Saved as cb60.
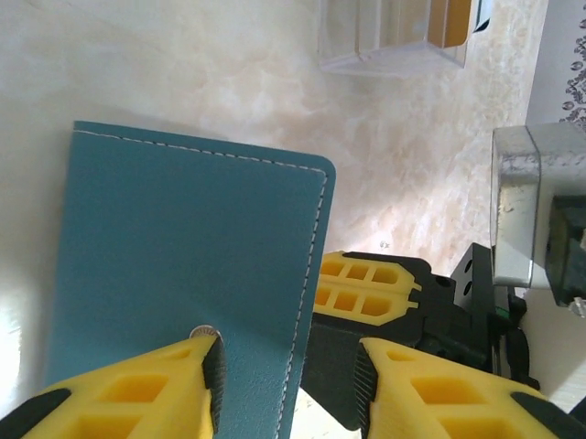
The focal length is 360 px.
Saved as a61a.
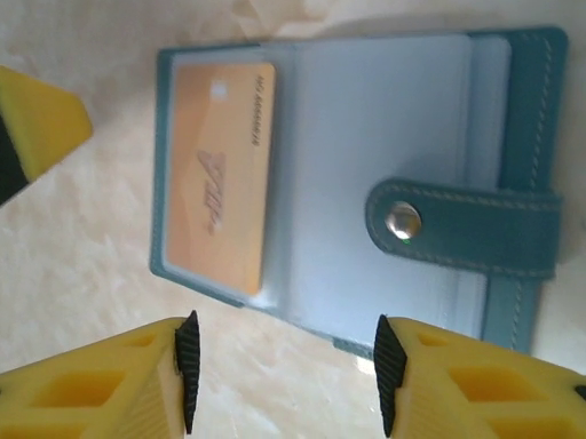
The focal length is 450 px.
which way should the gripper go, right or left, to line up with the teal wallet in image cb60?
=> left
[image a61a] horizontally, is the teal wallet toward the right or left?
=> right
